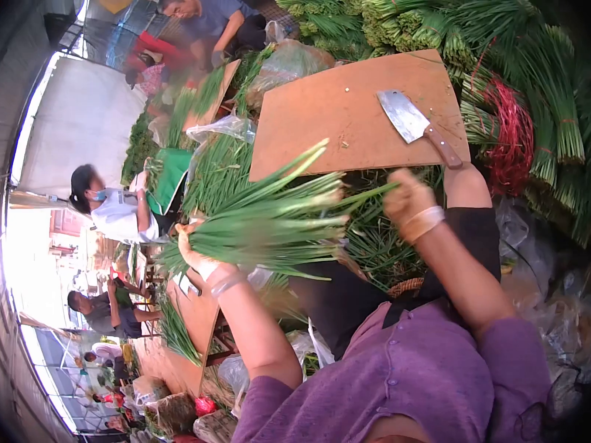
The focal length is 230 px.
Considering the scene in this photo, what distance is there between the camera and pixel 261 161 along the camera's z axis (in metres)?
0.709

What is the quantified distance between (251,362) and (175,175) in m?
1.190

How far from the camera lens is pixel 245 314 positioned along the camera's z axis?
346mm

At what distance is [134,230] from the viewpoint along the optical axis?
3.263 feet

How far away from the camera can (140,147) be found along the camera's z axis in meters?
2.312

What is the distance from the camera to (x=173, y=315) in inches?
36.49

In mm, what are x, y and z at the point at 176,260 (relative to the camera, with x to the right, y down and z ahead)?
(-239, 80, 410)

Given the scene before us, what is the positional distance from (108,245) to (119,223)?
2532 mm

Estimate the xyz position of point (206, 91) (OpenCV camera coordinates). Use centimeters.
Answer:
(-53.4, -77.9, 112.7)

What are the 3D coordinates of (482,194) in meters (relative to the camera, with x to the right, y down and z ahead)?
(0.392, -0.052, 0.351)

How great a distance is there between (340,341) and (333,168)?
43.8 cm

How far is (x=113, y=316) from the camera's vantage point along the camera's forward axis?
4.251ft

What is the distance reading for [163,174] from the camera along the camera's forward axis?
114.9cm

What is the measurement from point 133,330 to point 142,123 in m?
2.552

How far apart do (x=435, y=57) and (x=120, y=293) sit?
245.6 cm

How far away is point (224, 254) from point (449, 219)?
502 millimetres

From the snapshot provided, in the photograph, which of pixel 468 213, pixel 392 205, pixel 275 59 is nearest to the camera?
pixel 392 205

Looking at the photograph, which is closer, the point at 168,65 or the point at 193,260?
the point at 193,260

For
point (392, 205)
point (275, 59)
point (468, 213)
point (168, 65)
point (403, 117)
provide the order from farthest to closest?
point (168, 65) > point (275, 59) > point (403, 117) > point (468, 213) > point (392, 205)

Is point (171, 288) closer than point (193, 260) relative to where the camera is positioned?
No

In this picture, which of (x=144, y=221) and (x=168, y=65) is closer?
(x=144, y=221)

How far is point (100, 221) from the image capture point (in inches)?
34.21

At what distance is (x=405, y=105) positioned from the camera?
1.557ft
